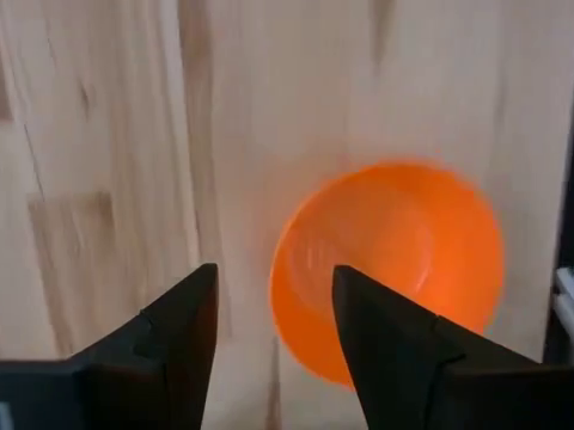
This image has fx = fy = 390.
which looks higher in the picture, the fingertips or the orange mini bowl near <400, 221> In the picture, the orange mini bowl near <400, 221> appears higher than the fingertips.
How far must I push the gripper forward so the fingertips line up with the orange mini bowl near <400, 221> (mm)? Roughly 119 mm ahead of the tips.
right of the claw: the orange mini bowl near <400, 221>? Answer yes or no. Yes.
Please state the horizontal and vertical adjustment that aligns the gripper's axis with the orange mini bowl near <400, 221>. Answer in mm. Move 80 mm right and 25 mm down.
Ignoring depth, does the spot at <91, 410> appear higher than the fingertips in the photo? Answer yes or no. No.
